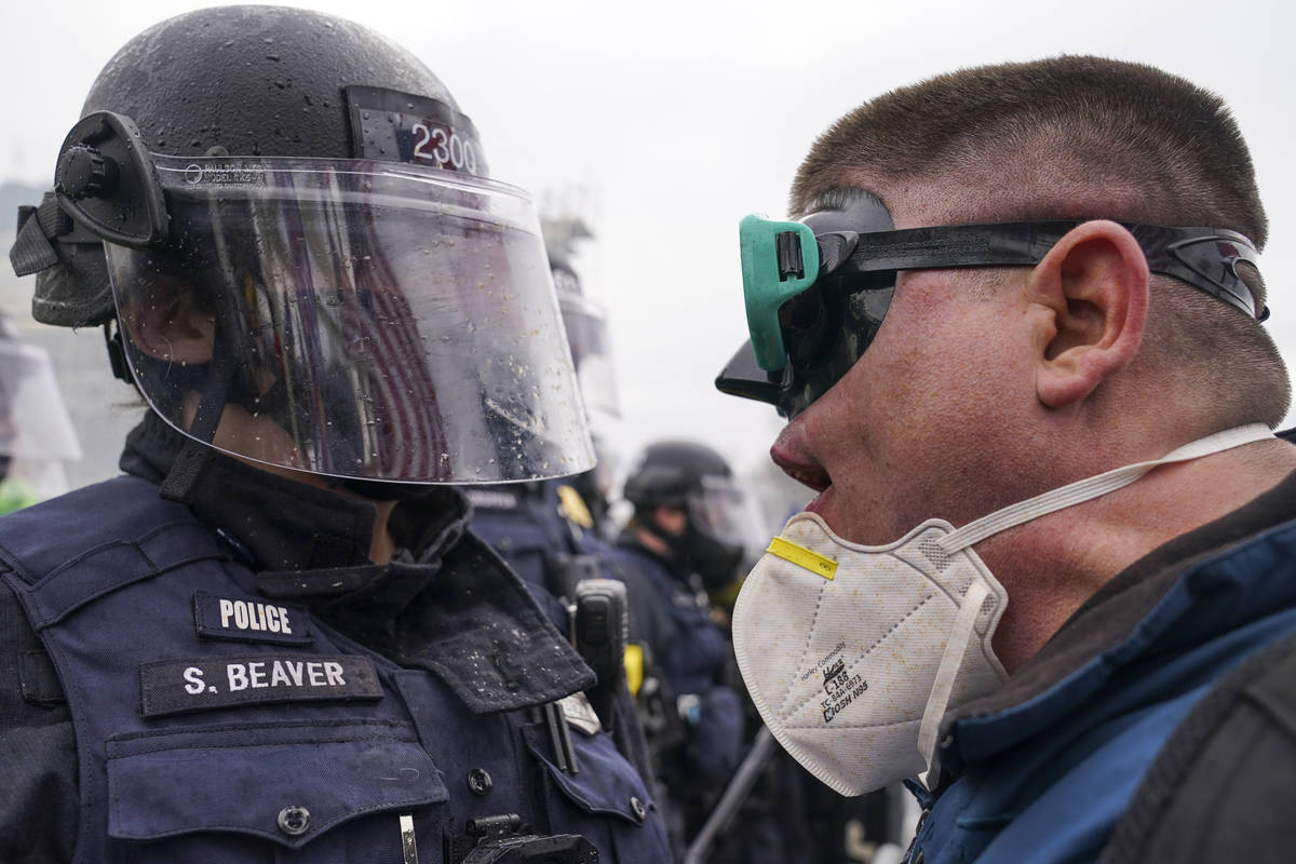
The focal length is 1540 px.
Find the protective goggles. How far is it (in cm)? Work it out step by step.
Location: (860, 271)
Edge pixels: (746, 310), (1249, 240)
Span in pixels = √((1249 − 746)² + (310 − 240)²) = 508 px
True span ≈ 24.6 cm
Distance = focal length × true span / span in pixels = 1540 × 24.6 / 508 = 74.6 cm
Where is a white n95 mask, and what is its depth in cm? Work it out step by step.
Location: (889, 630)
Edge pixels: (760, 715), (1258, 423)
Span in pixels = √((1258 − 760)² + (715 − 423)²) = 577 px
True span ≈ 27.3 cm
Distance = focal length × true span / span in pixels = 1540 × 27.3 / 577 = 72.9 cm
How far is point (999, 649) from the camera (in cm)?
70.1
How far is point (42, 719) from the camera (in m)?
0.691
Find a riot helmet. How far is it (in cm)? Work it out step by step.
Location: (310, 255)
Edge pixels: (89, 96), (590, 461)
Span in pixels = √((590 − 89)² + (461 − 96)²) = 620 px
True span ≈ 32.9 cm
Distance = focal length × true span / span in pixels = 1540 × 32.9 / 620 = 81.7 cm
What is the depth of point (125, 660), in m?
0.717
